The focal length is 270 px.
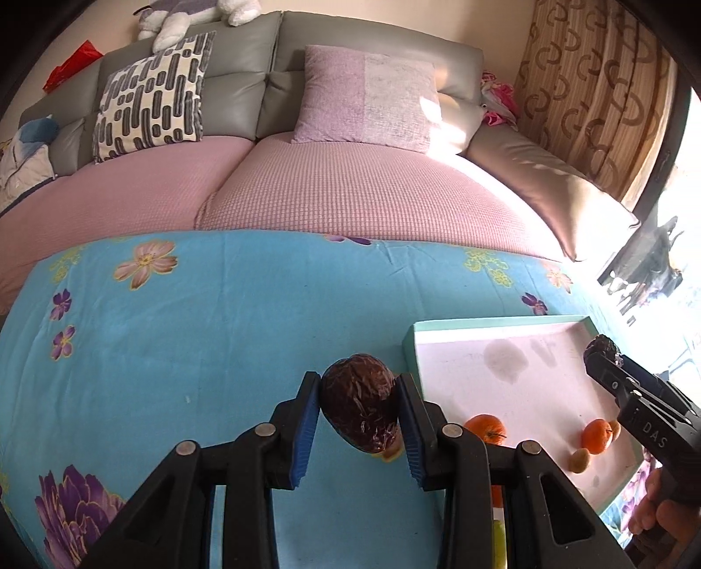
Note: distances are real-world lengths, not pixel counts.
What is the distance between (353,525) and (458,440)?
0.128 m

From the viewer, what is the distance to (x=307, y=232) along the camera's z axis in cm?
34.8

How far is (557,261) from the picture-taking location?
0.461 meters

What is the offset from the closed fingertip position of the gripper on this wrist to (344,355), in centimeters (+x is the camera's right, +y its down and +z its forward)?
(-0.9, 0.4, 9.0)

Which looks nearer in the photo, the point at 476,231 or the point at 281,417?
the point at 281,417

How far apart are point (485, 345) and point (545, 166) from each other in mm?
670

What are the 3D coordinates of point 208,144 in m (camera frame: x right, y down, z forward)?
(-0.386, -0.433, 0.531)

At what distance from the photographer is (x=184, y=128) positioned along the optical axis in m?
0.478

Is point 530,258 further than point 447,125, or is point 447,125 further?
point 447,125

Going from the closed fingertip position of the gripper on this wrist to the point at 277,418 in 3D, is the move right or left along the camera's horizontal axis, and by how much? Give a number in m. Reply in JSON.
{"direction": "left", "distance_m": 0.026}

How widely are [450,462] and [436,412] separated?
0.077 feet

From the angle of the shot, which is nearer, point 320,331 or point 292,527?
point 292,527

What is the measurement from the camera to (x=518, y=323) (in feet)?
0.813

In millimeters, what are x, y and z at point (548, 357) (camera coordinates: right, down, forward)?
(224, 57, 251)

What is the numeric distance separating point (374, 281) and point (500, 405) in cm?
17.5

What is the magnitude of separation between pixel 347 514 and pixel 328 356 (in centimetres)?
12.5

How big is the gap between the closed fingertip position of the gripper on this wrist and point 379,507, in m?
0.103

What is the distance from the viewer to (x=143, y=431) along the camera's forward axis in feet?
0.461

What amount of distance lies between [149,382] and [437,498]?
24.0cm

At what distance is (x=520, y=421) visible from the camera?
0.197 meters

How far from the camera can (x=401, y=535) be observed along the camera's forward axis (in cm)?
13.3

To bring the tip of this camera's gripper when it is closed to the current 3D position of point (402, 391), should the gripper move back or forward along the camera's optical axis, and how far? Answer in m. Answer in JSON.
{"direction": "back", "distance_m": 0.031}

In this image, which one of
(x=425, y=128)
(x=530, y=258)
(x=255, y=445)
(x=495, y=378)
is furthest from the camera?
(x=425, y=128)

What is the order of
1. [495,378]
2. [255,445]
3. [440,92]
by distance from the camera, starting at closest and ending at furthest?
[255,445] → [495,378] → [440,92]

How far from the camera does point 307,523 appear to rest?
0.432 feet

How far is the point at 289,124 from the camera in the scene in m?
0.654

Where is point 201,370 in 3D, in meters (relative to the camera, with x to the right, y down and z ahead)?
(-0.122, 0.050, 0.185)
